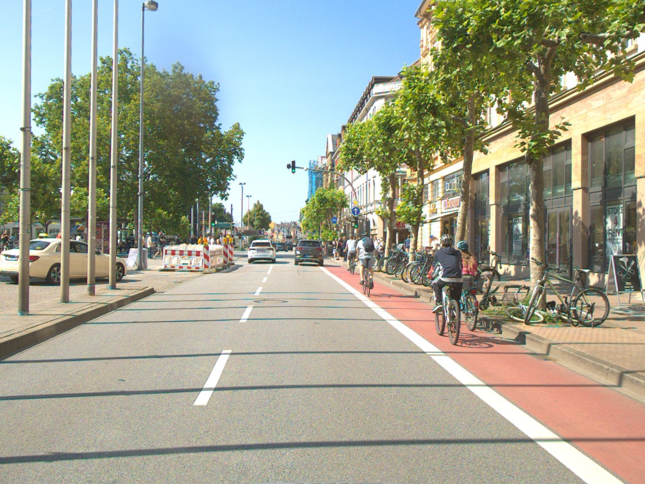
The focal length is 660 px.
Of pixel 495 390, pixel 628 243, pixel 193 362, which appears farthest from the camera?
pixel 628 243

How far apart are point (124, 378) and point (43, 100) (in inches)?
2434

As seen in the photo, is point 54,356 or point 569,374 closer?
point 569,374

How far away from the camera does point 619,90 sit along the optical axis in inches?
739

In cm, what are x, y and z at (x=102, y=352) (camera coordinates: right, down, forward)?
(-299, 144, 894)

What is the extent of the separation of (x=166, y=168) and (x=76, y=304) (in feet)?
145

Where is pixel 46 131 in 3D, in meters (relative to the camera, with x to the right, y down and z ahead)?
(-25.56, -9.76, 60.52)

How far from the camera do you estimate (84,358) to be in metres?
8.53

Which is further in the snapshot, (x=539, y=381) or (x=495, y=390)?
(x=539, y=381)

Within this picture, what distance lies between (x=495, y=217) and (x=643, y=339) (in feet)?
64.1

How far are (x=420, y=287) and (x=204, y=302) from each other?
7.53 meters

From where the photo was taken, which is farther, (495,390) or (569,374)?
(569,374)

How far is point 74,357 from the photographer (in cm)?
857

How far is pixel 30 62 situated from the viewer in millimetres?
11797

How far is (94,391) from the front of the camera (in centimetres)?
664

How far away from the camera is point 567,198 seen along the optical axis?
22759 millimetres

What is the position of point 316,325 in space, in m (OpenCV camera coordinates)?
(-0.12, 1.41, 11.63)

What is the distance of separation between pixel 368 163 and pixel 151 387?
21878 millimetres

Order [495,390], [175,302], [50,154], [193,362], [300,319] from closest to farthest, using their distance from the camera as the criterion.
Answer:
[495,390], [193,362], [300,319], [175,302], [50,154]

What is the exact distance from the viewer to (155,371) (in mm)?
7666

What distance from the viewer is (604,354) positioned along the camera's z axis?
8.68m

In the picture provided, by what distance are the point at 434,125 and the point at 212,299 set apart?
292 inches

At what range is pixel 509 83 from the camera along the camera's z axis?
15.8 m
